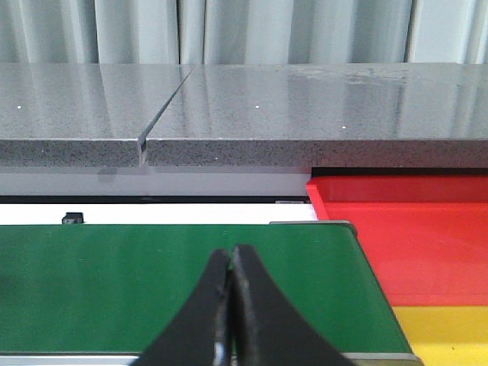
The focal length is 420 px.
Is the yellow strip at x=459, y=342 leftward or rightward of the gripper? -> Right
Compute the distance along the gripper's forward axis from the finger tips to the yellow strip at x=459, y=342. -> Around 17.4 centimetres
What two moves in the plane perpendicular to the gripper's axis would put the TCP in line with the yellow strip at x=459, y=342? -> Right by 18.1 centimetres; down by 18.2 centimetres
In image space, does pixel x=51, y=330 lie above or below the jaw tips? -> Below
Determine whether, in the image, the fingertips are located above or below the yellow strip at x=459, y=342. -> Above
